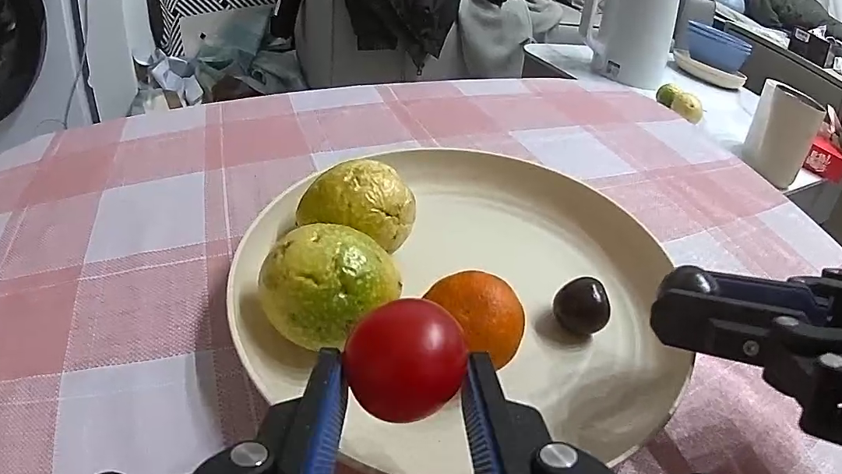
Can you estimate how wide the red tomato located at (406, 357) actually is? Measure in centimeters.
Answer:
3.0
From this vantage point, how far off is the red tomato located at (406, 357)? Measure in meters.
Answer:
0.108
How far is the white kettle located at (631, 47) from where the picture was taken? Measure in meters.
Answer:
0.734
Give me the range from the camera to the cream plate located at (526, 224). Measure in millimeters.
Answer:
258
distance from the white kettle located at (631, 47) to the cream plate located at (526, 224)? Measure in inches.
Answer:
26.4
